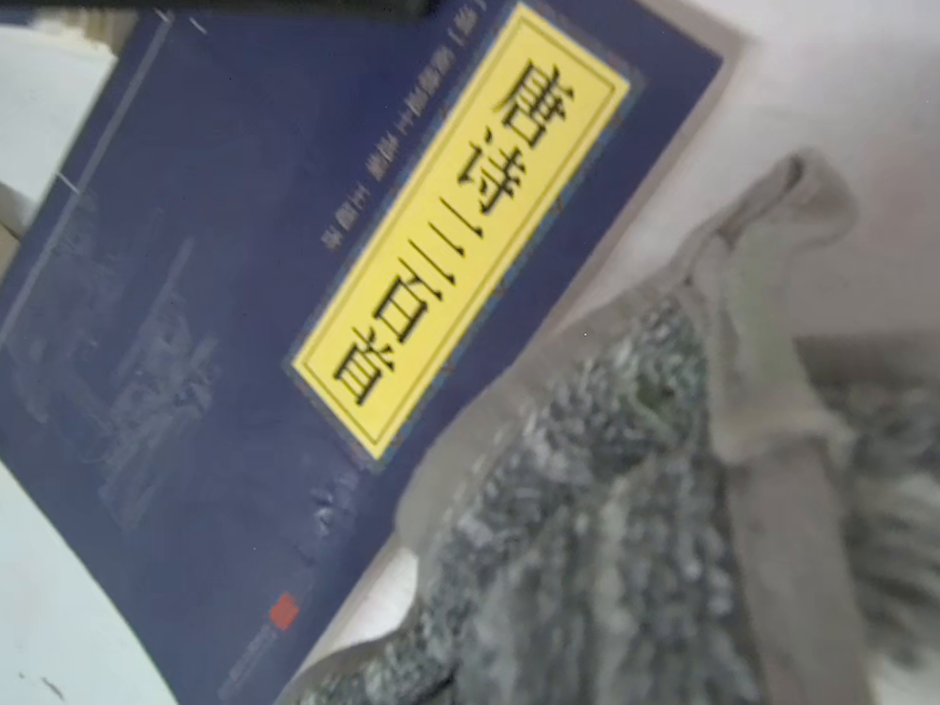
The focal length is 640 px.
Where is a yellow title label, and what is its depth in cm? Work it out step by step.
Position in the image: (539, 102)
Opposite edges: (335, 413), (576, 42)
Apparent size = √((576 - 335)² + (413 - 42)²) = 442 px
Actual size ≈ 9.6 cm
Depth = focal length × actual size / apparent size = 640 × 9.6 / 442 = 13.9 cm
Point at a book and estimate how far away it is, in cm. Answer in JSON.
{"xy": [335, 201], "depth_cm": 15.2}
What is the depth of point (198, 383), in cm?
16.6
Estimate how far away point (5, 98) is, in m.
0.192
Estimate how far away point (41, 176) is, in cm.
18.8
